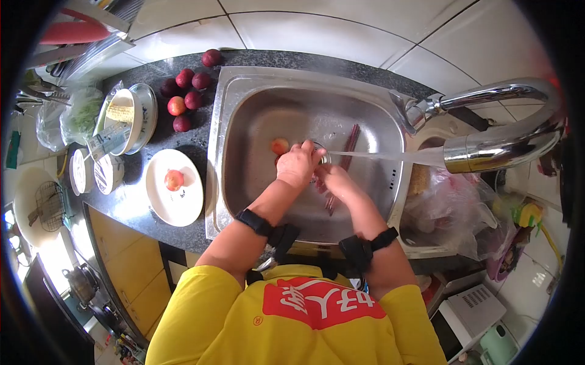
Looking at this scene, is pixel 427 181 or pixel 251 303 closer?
pixel 251 303

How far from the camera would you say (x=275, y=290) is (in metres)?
0.223

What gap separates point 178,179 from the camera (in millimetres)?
347

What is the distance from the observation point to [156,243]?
1.089m

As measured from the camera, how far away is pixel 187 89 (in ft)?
1.078

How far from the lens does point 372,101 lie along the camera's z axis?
13.20 inches

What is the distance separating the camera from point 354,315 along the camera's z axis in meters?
0.190

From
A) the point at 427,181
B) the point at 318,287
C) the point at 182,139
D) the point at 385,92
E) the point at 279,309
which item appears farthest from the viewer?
the point at 427,181

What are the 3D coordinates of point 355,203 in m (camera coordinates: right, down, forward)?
(0.124, 0.043, 0.338)

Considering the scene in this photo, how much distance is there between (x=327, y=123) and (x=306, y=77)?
0.182m

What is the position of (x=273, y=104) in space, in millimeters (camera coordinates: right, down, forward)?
(-42, -201, 466)

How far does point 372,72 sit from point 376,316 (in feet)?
1.440

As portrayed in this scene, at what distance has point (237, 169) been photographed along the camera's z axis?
451 millimetres

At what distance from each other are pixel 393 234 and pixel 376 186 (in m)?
0.193

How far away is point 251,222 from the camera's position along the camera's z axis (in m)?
0.298

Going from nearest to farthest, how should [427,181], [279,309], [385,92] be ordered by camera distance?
[279,309] → [385,92] → [427,181]

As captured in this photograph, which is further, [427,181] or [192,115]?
[427,181]

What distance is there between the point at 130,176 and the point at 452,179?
0.899m

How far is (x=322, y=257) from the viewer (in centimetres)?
42.1

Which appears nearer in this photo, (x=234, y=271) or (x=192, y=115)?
(x=234, y=271)

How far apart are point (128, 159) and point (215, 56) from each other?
0.384m

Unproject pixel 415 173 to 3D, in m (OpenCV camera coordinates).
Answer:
(0.314, -0.020, 0.392)

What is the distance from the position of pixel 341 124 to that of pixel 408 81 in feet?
0.725
